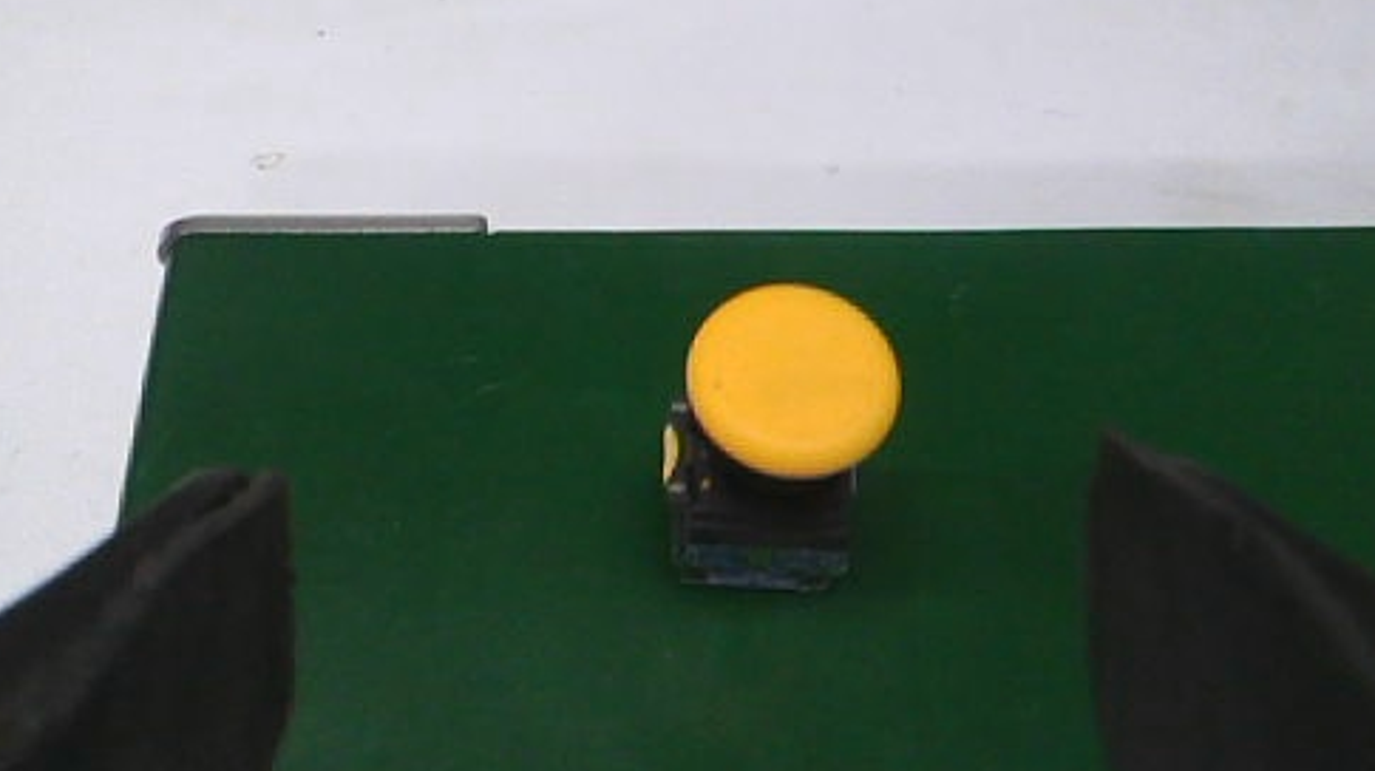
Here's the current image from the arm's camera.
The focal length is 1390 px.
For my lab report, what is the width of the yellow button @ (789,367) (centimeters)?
Looks like 4.0 centimeters.
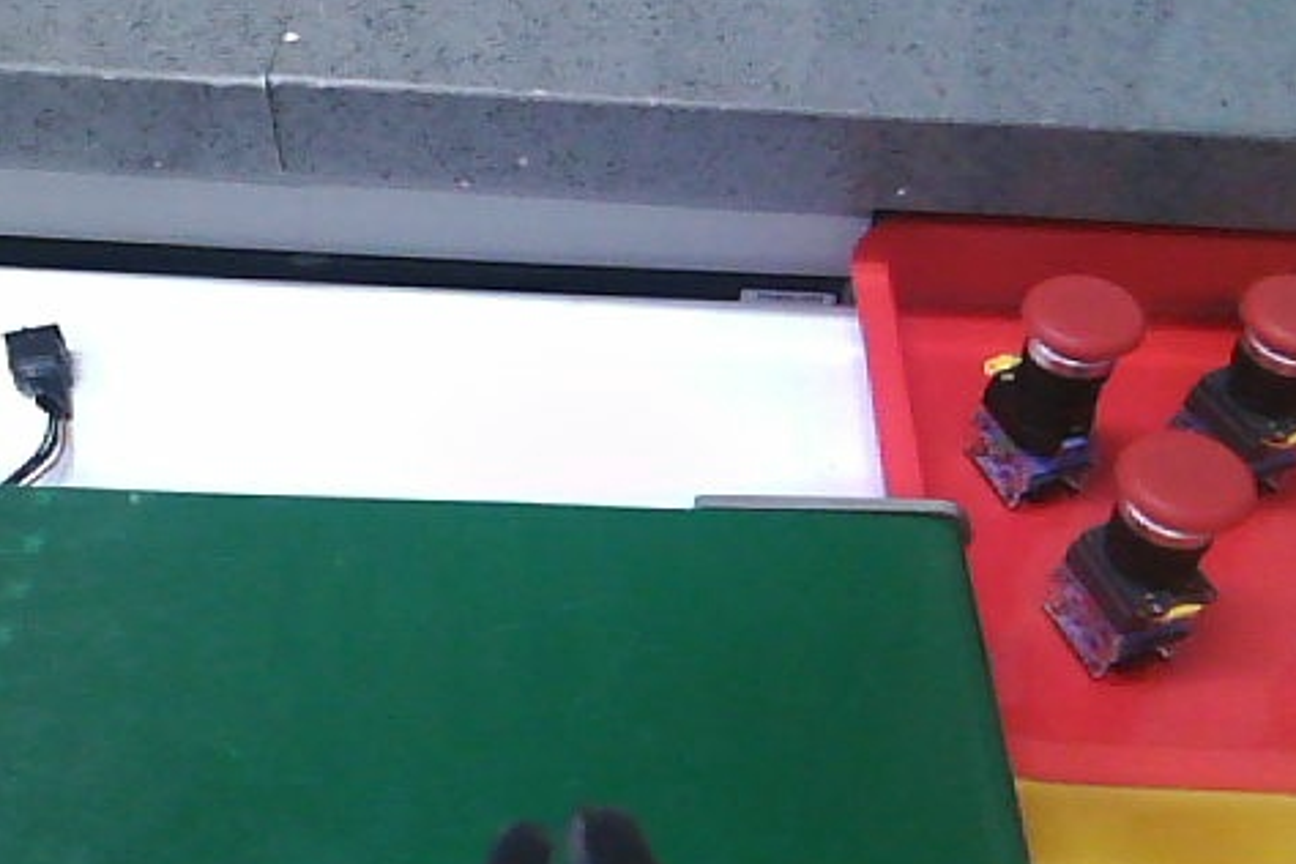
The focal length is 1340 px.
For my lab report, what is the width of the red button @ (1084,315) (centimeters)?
Looks like 3.7 centimeters.
